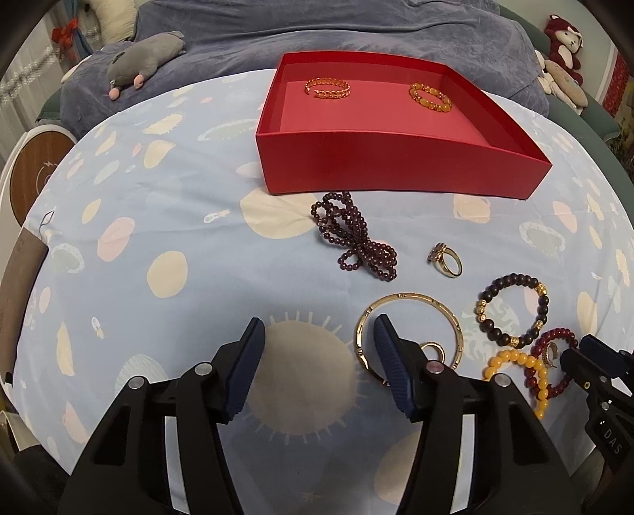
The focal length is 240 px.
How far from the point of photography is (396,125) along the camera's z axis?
0.705ft

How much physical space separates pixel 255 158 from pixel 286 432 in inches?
7.77

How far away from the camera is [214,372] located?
0.239 ft

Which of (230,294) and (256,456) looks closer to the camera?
(256,456)

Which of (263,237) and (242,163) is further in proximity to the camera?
(242,163)

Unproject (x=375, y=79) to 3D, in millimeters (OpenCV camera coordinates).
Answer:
(84, -256, 277)

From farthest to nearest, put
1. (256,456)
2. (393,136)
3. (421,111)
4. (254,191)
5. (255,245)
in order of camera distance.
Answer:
1. (421,111)
2. (254,191)
3. (255,245)
4. (393,136)
5. (256,456)

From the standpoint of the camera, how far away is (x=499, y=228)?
15.1 cm

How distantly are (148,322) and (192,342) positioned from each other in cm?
3.7

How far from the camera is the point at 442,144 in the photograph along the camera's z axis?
0.127 metres

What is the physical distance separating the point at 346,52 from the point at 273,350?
35.3 cm

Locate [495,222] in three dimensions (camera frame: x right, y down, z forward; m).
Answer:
(0.140, -0.028, 0.154)

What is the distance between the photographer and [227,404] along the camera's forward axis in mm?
64

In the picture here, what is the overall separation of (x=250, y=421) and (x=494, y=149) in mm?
223

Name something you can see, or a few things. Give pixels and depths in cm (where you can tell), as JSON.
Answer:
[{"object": "thin gold bangle", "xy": [412, 337]}, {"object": "blue blanket", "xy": [356, 28]}, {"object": "gold chain-link bangle", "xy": [328, 88]}, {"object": "red box", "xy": [396, 166], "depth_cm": 14.6}, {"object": "small gold hoop earring", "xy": [434, 352]}, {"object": "grey plush toy", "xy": [138, 67]}]

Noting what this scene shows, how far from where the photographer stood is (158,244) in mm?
150

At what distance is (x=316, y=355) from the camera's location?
0.116m

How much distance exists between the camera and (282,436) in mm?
95
